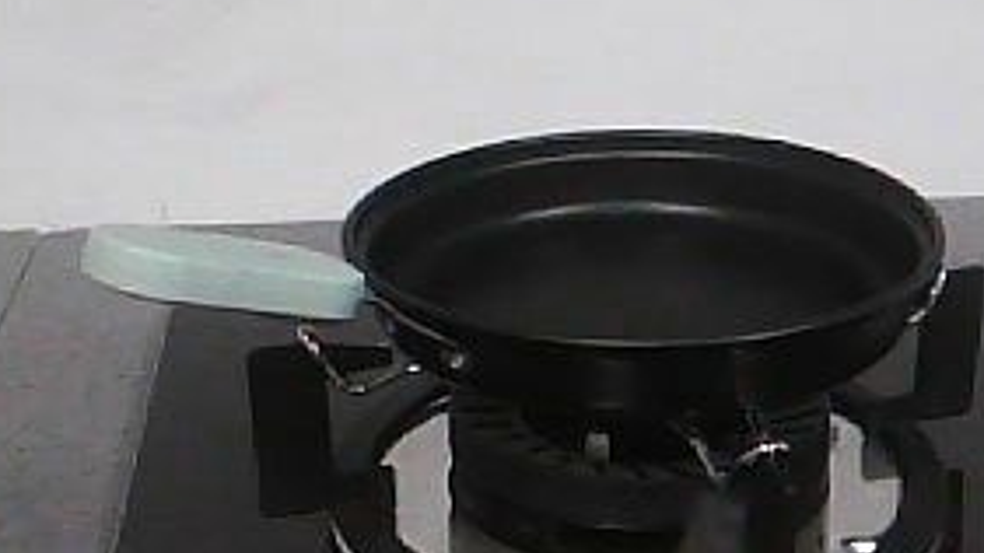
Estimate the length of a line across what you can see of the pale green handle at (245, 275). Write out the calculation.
Real span ≈ 6.4 cm
Edge pixels: (82, 252), (363, 292)
Span in the image = √((363 − 82)² + (292 − 252)²) = 284 px
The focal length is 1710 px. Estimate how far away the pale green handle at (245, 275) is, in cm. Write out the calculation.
Depth = focal length × real span / span in the image = 1710 × 6.4 / 284 = 38.5 cm
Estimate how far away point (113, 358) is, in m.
0.600
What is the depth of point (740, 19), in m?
0.735
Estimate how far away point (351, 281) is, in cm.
40.2
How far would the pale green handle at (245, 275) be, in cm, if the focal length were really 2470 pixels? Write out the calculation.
Depth = focal length × real span / span in the image = 2470 × 6.4 / 284 = 55.7 cm
